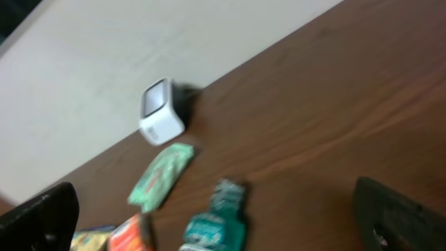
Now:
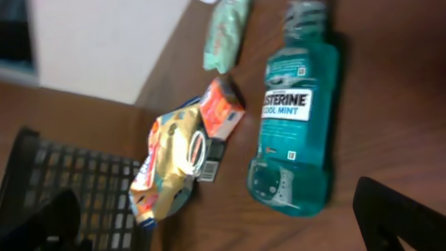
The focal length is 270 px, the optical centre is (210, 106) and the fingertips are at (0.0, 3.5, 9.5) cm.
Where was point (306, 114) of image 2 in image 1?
out of view
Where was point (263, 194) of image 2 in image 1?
out of view
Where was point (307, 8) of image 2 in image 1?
[231, 190]
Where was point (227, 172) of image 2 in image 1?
out of view
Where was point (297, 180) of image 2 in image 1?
out of view
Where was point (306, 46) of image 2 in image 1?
[223, 217]
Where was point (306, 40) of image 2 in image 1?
[224, 212]
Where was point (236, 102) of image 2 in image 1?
[149, 244]
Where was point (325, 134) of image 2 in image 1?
out of view
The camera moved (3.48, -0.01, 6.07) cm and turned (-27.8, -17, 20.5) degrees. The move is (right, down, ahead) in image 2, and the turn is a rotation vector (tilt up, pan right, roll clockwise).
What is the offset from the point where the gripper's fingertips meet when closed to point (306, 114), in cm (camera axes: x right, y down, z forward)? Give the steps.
Match in image 1: out of view, so can't triangulate
Estimated depth: about 19.9 cm
Right of the camera = (x - centre x) * depth / focal length = (306 - 210) * 19.9 / 270 = 7.1 cm
Down from the camera = (y - centre y) * depth / focal length = (114 - 106) * 19.9 / 270 = 0.6 cm
Offset = (right, down, depth) - fingertips = (7.1, 0.6, 19.9) - (0.0, 3.5, 9.5) = (7.1, -2.9, 10.4) cm
Between the fingers? no
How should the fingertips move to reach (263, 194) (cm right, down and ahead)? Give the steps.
Match in image 1: out of view, so can't triangulate
Estimated depth: about 21.0 cm
Right of the camera = (x - centre x) * depth / focal length = (263 - 210) * 21.0 / 270 = 4.1 cm
Down from the camera = (y - centre y) * depth / focal length = (194 - 106) * 21.0 / 270 = 6.8 cm
Offset = (right, down, depth) - fingertips = (4.1, 6.8, 21.0) - (0.0, 3.5, 9.5) = (4.1, 3.3, 11.5) cm
Between the fingers? no
